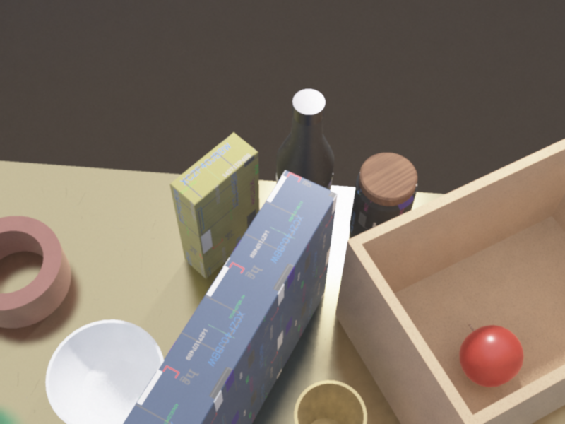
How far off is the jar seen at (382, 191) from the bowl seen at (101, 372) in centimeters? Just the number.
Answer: 35.2
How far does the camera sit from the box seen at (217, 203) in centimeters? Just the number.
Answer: 81.6
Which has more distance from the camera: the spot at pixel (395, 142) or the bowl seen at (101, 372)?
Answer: spot at pixel (395, 142)
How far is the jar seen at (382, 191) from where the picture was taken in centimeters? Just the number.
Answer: 84.3
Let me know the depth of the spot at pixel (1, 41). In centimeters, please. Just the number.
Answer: 126.7
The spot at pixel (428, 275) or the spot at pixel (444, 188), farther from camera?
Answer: spot at pixel (444, 188)
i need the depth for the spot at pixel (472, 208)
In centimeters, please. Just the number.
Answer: 81.5
